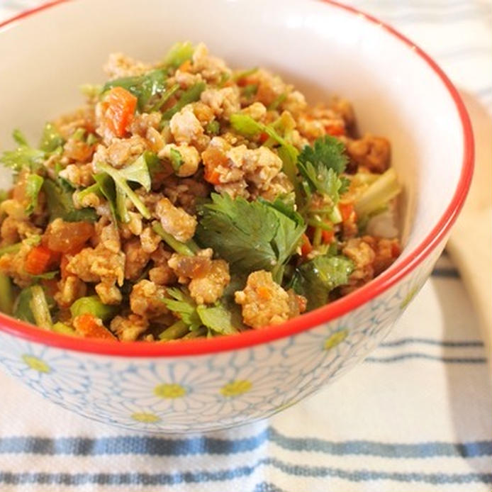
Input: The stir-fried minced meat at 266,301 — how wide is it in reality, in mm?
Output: about 18 millimetres
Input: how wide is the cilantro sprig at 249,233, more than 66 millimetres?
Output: no
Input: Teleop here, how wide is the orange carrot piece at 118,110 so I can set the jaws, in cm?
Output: about 0.9 centimetres
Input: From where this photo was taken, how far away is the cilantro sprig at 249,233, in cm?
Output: about 27.4 centimetres
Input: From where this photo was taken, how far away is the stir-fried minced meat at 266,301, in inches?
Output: about 10.5 inches
